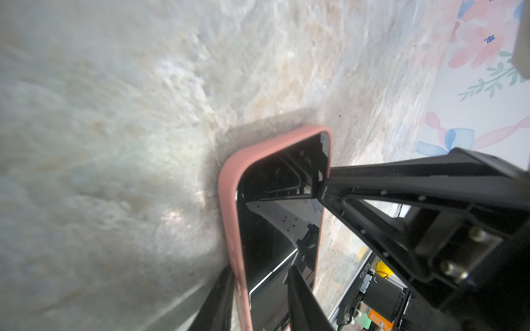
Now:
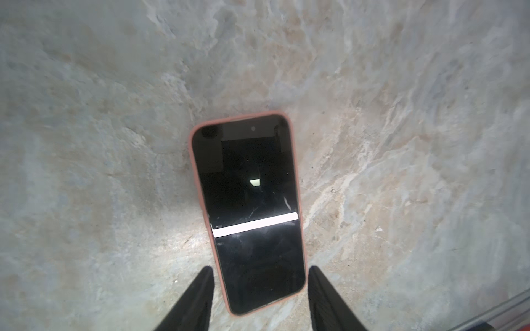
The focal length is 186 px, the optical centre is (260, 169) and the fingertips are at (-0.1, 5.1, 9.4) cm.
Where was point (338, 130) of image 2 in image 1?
[345, 132]
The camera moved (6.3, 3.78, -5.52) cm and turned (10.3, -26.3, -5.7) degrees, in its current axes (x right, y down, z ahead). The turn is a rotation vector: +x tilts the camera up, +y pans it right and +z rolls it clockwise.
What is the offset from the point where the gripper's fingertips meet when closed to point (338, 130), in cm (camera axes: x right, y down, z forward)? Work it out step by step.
Same point in image 1: (345, 132)
Lens distortion: small
With the camera's turn undone = (345, 132) rotated by (-10.3, 26.3, 5.7) degrees = (488, 176)
Shift in x = 488 - 338 = 150 px
Pixels from centre = 488 - 260 = 228 px
Depth = (focal length × move right - pixels from centre × move ahead) / shift = (186 × 6.3 - 228 × (-5.52)) / 150 = (1171.8 - (-1258.56)) / 150 = 2430.36 / 150 = 16.2 cm
Right of the camera ≈ 6.8 cm
Down from the camera ≈ -3.2 cm
From the fingertips = (right, down, depth) - fingertips = (6.8, -3.2, 16.2) - (-0.1, 5.1, 9.4) = (6.9, -8.3, 6.8) cm
If I closed now, would that point be between the fingertips? no
